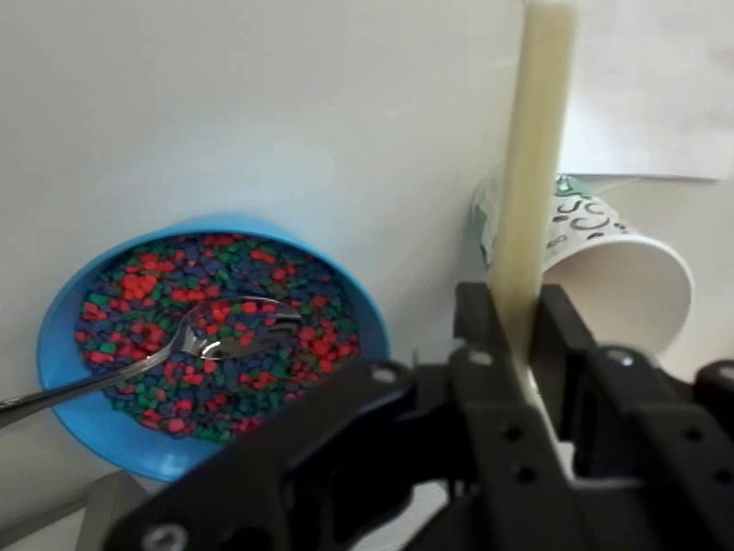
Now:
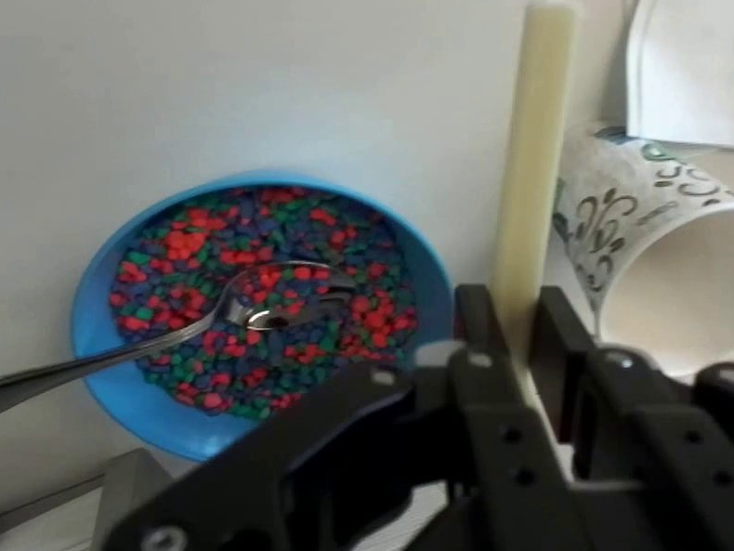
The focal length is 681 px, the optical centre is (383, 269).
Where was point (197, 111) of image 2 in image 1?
[148, 164]
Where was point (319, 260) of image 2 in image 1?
[264, 295]
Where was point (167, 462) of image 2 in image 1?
[143, 482]
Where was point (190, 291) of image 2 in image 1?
[149, 326]
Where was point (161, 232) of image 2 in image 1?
[116, 276]
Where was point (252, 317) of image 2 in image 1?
[205, 348]
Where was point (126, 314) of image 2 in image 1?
[91, 349]
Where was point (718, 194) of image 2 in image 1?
[605, 227]
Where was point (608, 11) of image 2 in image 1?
[519, 59]
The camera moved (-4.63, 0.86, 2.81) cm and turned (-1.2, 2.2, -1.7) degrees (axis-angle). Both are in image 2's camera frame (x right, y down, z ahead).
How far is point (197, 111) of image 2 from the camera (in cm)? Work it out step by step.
Same point in image 1: (148, 164)
Lens distortion: small
Corrected for the turn = (148, 164) rotated by (1.2, -2.2, 1.7) degrees = (121, 140)
Shift in x = 121 − 197 = -76 px
Pixels from centre = 121 − 383 = -262 px
Depth = (focal length × move right − pixels from centre × move ahead) ÷ shift = (681 × (-4.63) − (-262) × 2.81) ÷ (-76) = (-3153.03 − (-736.22)) ÷ (-76) = -2416.81 ÷ (-76) = 31.8 cm
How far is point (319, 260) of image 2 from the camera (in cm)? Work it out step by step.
Same point in image 1: (264, 295)
Lens distortion: small
Corrected for the turn = (264, 295) rotated by (1.2, -2.2, 1.7) degrees = (236, 277)
Shift in x = 236 − 319 = -83 px
Pixels from centre = 236 − 383 = -147 px
Depth = (focal length × move right − pixels from centre × move ahead) ÷ shift = (681 × (-4.63) − (-147) × 2.81) ÷ (-83) = (-3153.03 − (-413.07)) ÷ (-83) = -2739.96 ÷ (-83) = 33.0 cm
